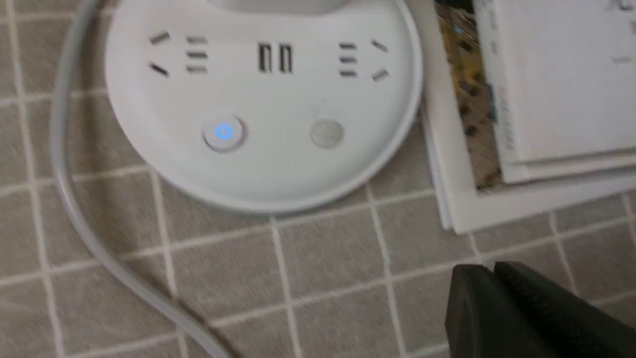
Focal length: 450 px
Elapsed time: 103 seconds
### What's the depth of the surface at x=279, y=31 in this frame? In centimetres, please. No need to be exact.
about 19cm

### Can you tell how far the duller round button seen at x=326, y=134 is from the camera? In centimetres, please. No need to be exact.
about 19cm

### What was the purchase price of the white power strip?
The photo does not show what the power strip cost.

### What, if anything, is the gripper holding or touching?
The gripper does not appear to be holding any object.

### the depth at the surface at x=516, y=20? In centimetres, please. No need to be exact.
about 20cm

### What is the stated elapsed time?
103 seconds.

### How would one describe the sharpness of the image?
Somewhat soft and blurry.

